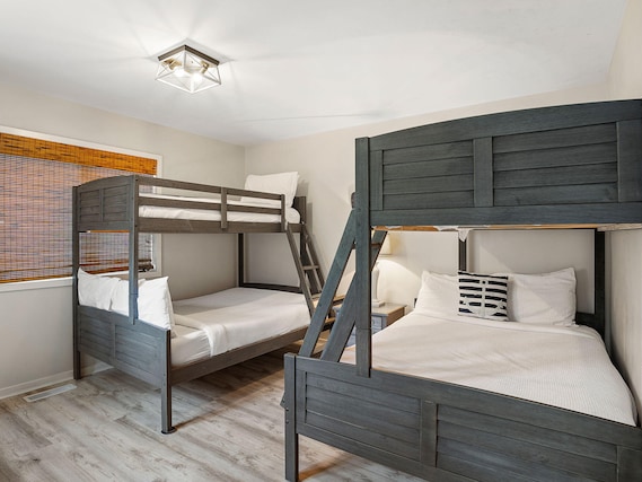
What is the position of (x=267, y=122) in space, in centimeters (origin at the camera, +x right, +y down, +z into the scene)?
(-55, -123, 396)

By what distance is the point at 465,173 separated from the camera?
1459 millimetres

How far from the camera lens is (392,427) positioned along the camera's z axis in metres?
1.65

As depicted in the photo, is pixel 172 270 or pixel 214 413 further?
pixel 172 270

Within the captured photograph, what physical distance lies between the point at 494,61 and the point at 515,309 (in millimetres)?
1825

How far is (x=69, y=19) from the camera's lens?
2.05m

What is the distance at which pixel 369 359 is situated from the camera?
67.5 inches

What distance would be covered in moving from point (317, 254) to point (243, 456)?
254 cm

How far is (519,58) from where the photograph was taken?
2.56 metres

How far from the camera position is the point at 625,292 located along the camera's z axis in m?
2.14

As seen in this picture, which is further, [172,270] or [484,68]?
[172,270]

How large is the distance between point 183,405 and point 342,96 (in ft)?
9.09

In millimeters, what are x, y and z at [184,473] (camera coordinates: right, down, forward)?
(-734, 1248, 2039)

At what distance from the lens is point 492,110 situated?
3.39 metres

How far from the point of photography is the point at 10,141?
2.97 metres

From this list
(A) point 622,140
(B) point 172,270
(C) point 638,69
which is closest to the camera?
(A) point 622,140

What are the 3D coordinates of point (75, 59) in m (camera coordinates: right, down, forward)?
(-1.63, -1.20, 2.50)

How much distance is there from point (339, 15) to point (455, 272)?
243 cm

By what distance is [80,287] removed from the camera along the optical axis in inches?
129

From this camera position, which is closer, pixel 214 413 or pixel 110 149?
pixel 214 413

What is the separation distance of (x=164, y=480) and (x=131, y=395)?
1.21m

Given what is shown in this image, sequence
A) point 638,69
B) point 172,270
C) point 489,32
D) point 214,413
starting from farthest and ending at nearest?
point 172,270, point 214,413, point 489,32, point 638,69

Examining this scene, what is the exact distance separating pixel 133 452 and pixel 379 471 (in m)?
1.43
